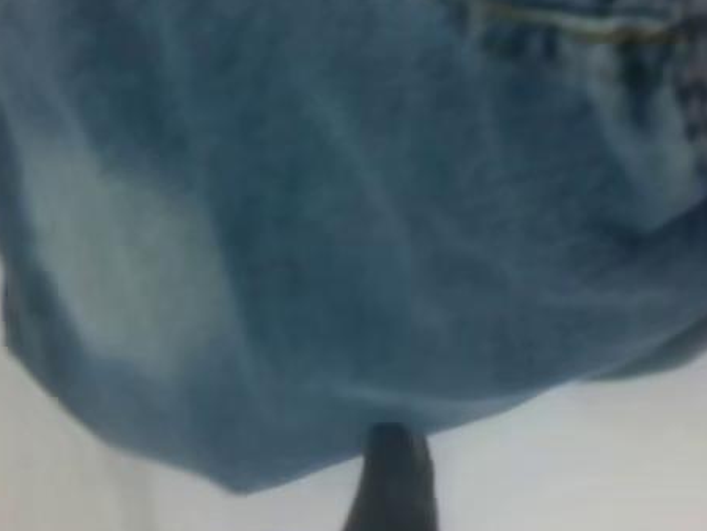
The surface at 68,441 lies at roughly 0.575 m from the camera.
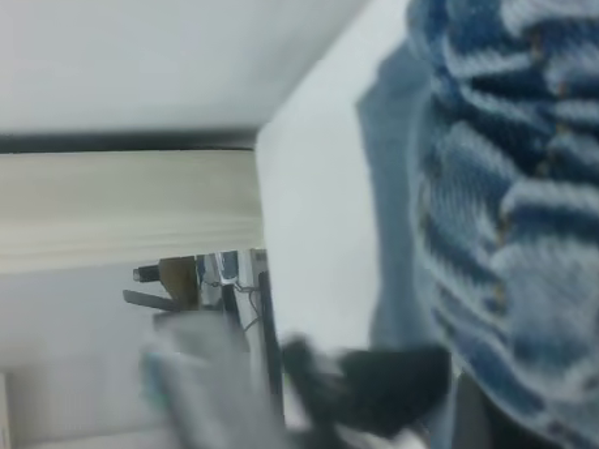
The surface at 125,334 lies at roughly 3.053 m from the camera.
